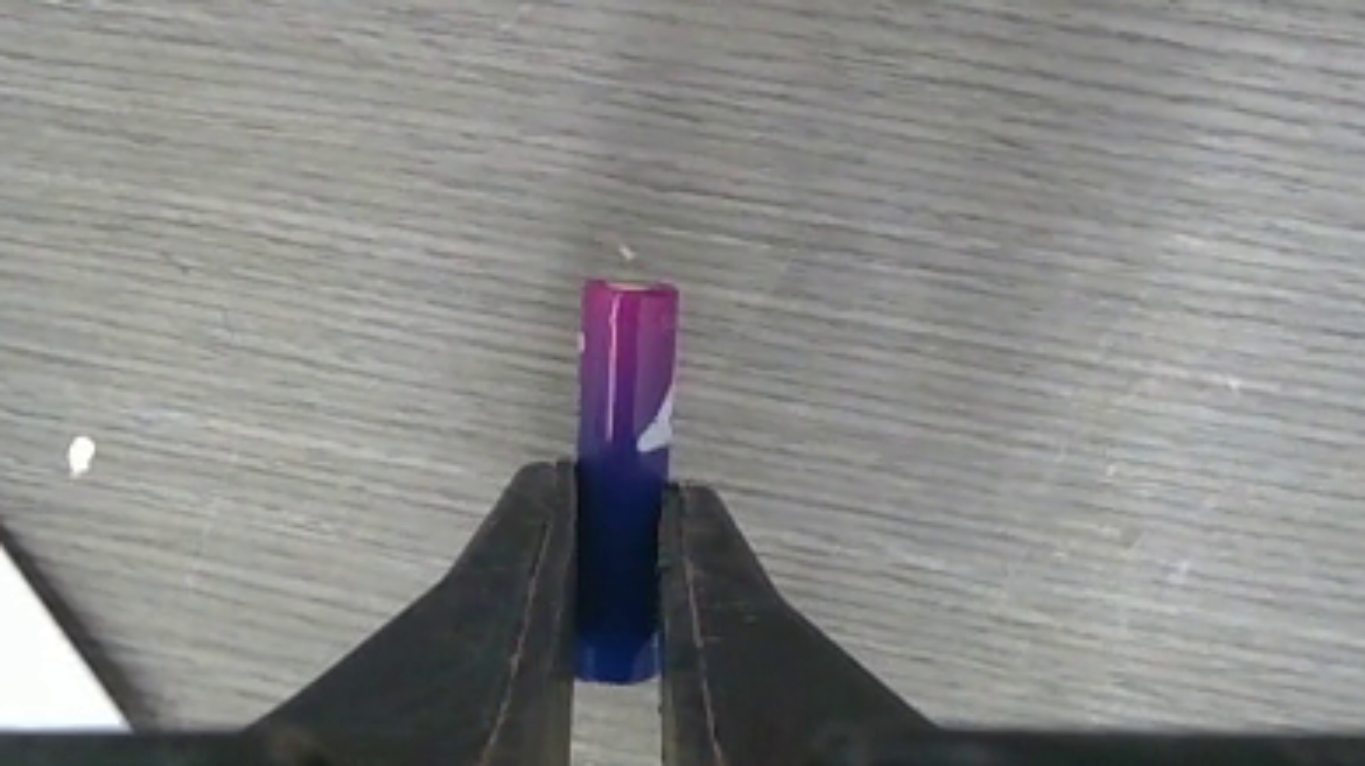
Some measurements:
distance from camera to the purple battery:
5.5 inches.
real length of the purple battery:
1.6 inches.
